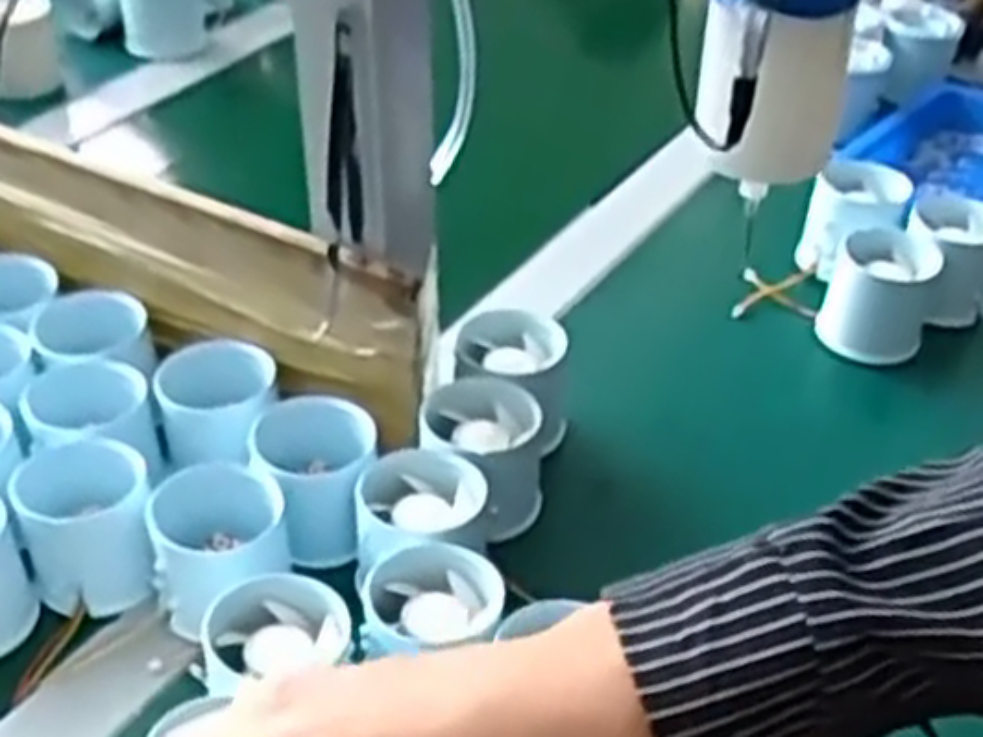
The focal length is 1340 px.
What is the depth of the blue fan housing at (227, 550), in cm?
53.4
